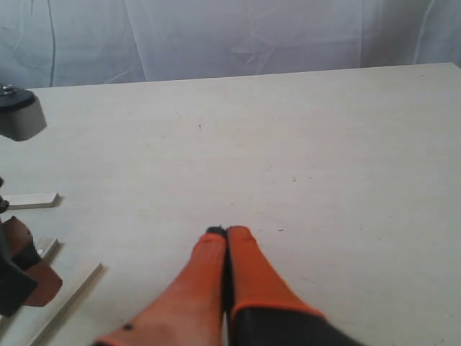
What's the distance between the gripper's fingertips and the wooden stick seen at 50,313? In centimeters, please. 25.1
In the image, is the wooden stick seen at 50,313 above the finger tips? no
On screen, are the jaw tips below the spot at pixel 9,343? no
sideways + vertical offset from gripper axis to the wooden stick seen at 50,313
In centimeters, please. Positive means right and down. [-14.7, 15.4]
